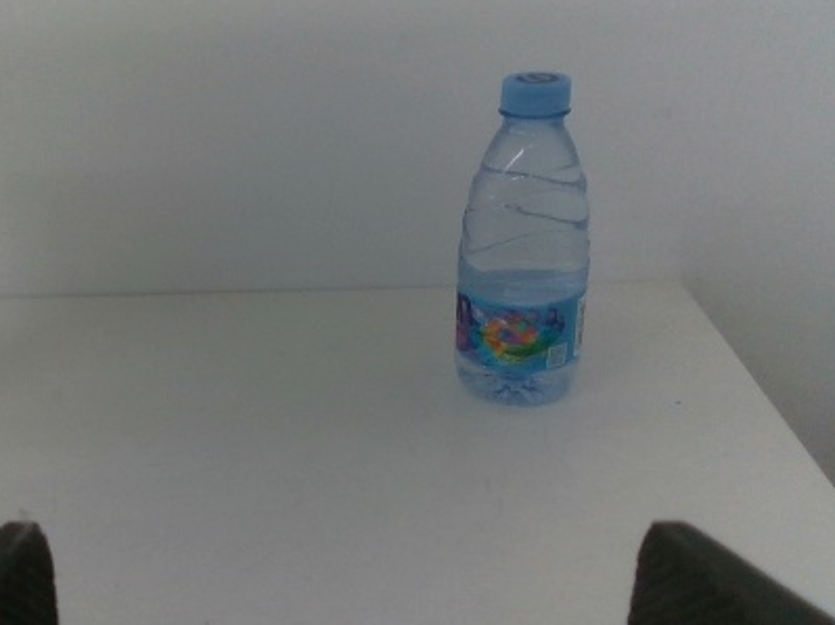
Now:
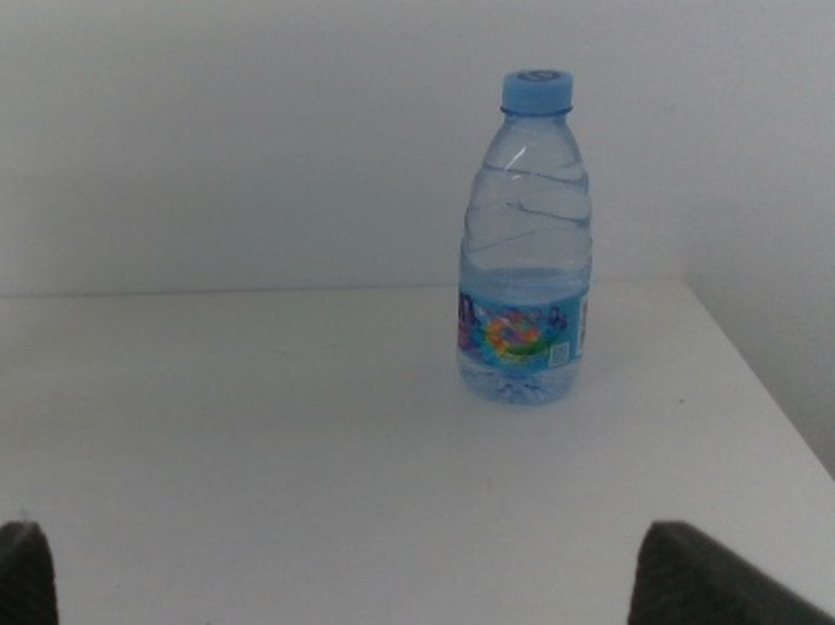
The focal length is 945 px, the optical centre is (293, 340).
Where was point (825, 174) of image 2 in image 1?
[823, 176]
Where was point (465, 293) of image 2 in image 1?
[463, 294]
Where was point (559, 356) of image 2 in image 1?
[557, 357]
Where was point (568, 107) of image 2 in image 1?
[566, 109]
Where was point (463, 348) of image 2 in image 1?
[461, 349]
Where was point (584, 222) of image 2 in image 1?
[582, 224]
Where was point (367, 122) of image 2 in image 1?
[366, 123]
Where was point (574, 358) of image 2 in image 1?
[571, 359]
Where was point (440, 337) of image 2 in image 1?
[438, 338]
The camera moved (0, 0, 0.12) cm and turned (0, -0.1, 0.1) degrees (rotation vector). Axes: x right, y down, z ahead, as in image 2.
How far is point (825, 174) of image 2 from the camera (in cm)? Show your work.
In image 1: (823, 176)
Lens distortion: small
With the camera's turn undone = (823, 176) rotated by (0, 0.1, -0.1) degrees = (825, 175)
Disparity in y = 175 - 174 = 1 px, too small to triangulate
Estimated depth ~ 59.1 cm
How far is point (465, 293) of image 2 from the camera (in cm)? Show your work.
In image 1: (463, 294)
Lens distortion: small
With the camera's turn undone = (463, 294) rotated by (0, 0.1, -0.1) degrees = (465, 294)
Disparity in y = 294 - 293 = 1 px, too small to triangulate
Estimated depth ~ 48.4 cm
